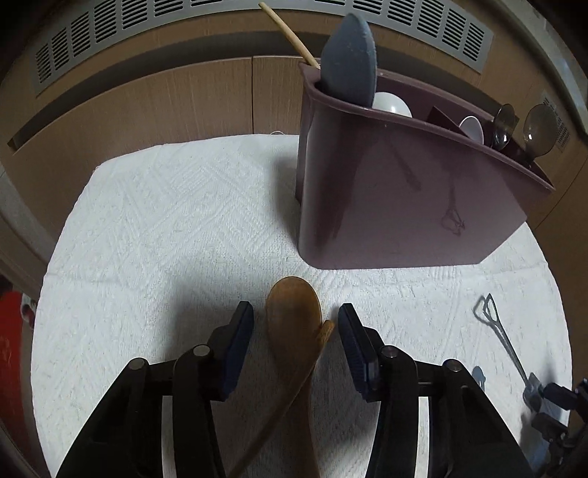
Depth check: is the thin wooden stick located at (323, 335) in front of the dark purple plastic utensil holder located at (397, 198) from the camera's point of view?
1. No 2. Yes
1
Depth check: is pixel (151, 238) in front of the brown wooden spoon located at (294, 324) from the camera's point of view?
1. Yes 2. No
2
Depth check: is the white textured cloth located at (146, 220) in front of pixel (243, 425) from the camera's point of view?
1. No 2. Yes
1
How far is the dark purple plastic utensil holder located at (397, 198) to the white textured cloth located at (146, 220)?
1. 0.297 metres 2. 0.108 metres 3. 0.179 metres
3
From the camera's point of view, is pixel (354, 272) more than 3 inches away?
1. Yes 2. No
1
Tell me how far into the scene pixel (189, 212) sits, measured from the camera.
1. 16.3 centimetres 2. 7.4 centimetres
1
